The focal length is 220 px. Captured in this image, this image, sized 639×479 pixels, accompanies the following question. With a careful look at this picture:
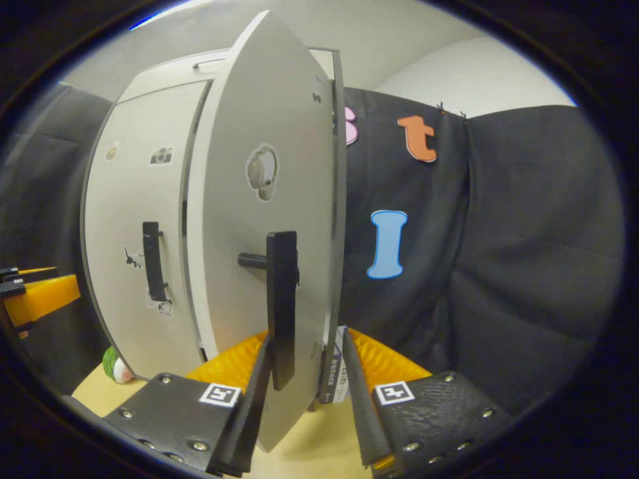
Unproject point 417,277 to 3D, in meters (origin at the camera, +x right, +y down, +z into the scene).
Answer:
(0.376, 0.161, 0.748)

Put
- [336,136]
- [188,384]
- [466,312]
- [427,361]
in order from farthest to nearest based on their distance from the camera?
[427,361] > [466,312] > [336,136] > [188,384]

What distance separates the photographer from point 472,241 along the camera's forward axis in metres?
0.676

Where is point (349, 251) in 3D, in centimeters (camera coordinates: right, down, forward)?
(10.4, 4.8, 72.4)

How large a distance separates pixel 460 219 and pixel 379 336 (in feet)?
2.126

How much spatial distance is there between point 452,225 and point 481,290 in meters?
0.307

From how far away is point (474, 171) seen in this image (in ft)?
2.197

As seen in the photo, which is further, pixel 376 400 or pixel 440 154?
pixel 440 154

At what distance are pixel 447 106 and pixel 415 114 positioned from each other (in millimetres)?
262

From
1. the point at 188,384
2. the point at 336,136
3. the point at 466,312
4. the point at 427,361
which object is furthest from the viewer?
the point at 427,361

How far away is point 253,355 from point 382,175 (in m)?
0.742

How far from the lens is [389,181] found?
2.339 ft

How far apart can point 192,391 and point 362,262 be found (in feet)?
2.333

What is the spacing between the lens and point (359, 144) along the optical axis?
699mm

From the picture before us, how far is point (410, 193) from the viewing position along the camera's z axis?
0.725 meters

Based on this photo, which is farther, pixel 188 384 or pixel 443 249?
pixel 443 249

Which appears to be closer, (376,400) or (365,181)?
(376,400)

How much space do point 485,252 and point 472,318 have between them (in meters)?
0.292

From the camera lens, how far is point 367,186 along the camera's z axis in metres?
0.709

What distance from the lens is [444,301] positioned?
78.4 centimetres

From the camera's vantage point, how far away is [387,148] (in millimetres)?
706

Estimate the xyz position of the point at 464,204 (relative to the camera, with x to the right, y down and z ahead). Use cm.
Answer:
(59.0, -16.4, 71.2)

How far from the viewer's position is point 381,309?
76.8 centimetres
